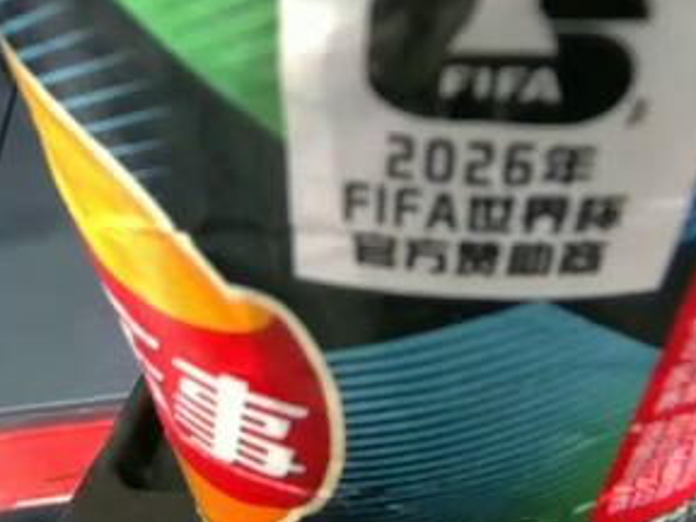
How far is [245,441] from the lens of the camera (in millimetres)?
61

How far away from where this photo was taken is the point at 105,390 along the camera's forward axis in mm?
353

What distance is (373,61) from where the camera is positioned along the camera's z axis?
0.039 m

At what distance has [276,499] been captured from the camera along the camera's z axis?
65mm

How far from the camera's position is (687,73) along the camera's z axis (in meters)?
0.039

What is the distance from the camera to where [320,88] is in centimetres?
4.1

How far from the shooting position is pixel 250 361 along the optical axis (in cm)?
5.5

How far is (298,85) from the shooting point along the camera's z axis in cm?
4.1

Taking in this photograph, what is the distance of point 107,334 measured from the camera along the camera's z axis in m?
0.373
